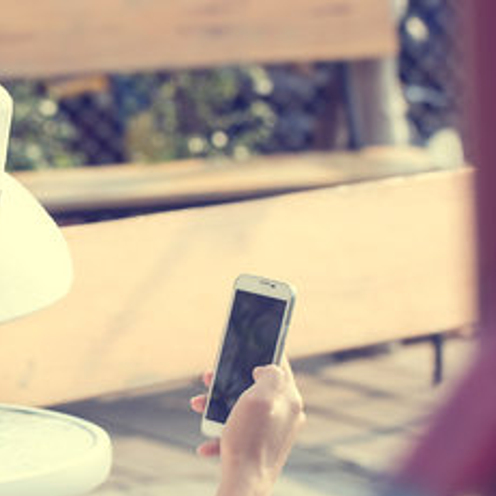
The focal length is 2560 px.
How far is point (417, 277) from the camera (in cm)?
349.8
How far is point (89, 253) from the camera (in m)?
3.107
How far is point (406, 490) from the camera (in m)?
1.086
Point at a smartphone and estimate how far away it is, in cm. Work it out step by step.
Location: (246, 343)
Endpoints: (208, 434), (274, 281)
Size in pixels = sqrt((274 - 208)^2 + (434 - 281)^2) = 167 px
Physical size ≈ 14.9 cm
Depth = focal length * physical size / size in pixels = 2560 * 14.9 / 167 = 228.4 cm
